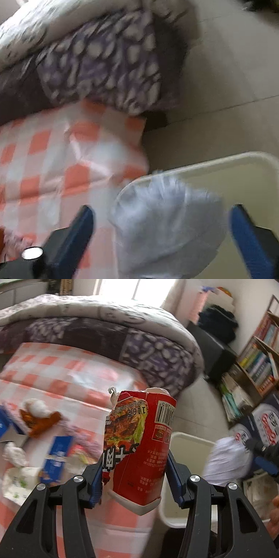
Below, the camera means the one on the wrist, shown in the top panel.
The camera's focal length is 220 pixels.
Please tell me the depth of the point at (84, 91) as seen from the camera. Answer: 19.3 inches
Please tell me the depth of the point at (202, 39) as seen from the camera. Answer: 34.2 inches
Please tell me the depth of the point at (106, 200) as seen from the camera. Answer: 11.9 inches
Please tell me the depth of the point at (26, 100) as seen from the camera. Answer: 20.3 inches
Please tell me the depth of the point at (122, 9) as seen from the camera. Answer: 17.3 inches
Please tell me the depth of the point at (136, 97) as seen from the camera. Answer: 17.7 inches
